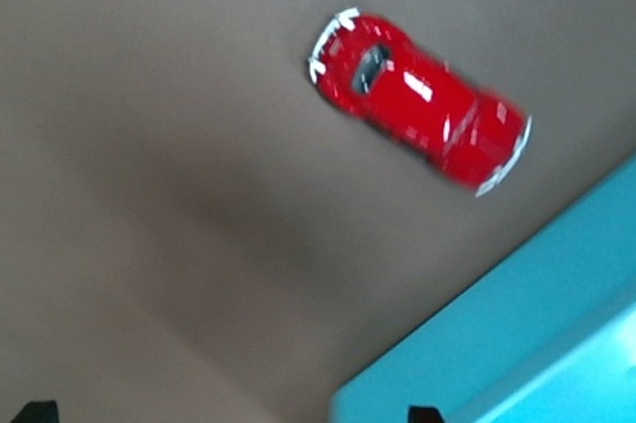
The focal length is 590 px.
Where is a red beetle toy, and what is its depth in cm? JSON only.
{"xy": [367, 66], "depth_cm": 27.2}
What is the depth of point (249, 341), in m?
0.338
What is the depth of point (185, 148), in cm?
30.5
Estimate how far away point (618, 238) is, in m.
0.258
